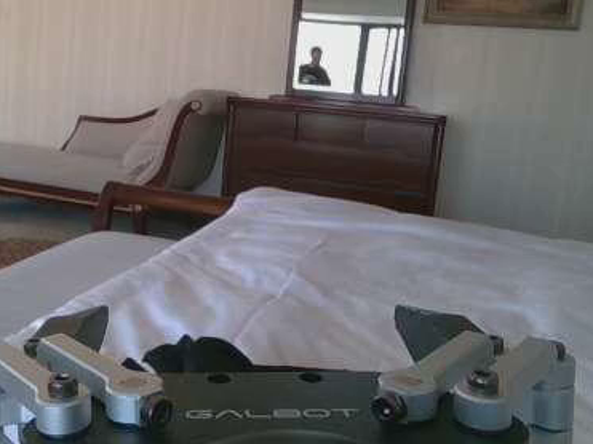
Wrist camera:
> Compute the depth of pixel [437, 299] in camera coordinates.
Around 1.10 meters.
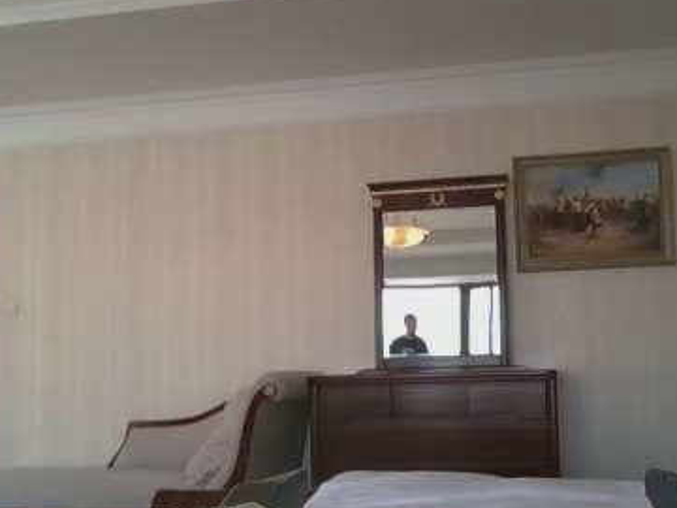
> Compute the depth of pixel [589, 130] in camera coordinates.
Around 3.76 meters.
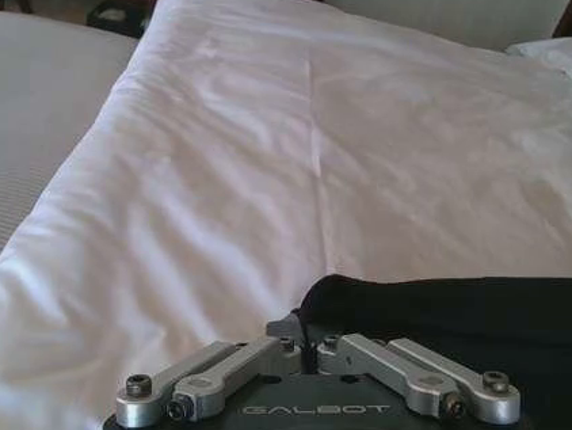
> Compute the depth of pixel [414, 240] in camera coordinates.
Around 0.61 meters.
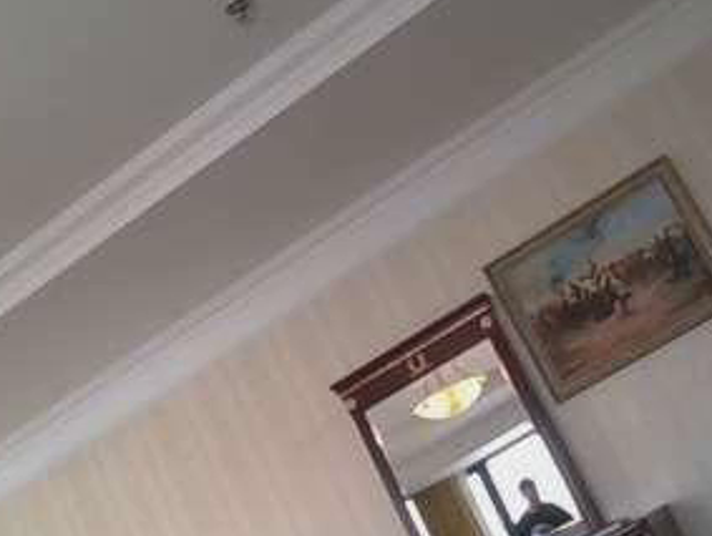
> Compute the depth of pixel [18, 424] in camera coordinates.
Around 4.56 meters.
